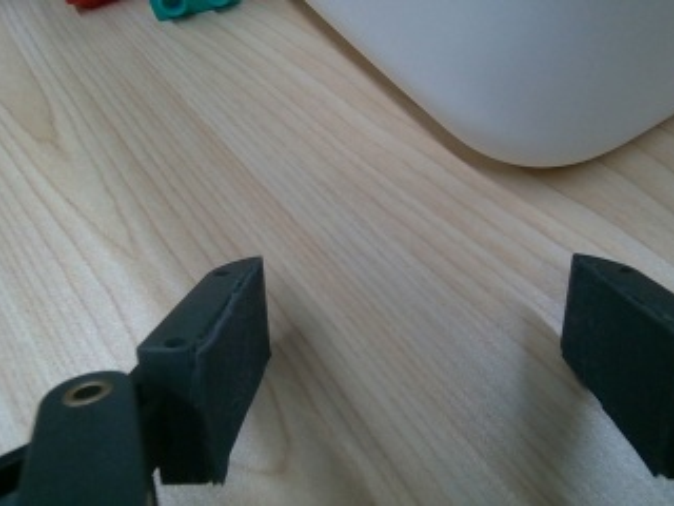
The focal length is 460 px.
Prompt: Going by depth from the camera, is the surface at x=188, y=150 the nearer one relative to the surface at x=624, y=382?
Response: no

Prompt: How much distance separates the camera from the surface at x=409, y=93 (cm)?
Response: Along the camera's viewing axis, the surface at x=409, y=93 is 13.3 cm out.

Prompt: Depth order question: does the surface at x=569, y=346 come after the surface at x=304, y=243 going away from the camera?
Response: no

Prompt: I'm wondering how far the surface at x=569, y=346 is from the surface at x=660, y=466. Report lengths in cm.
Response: Measured point to point, the surface at x=660, y=466 and the surface at x=569, y=346 are 3.2 cm apart.

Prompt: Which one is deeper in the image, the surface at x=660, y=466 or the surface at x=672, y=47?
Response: From the camera's viewpoint, the farther of the surface at x=672, y=47 and the surface at x=660, y=466 is the surface at x=672, y=47.

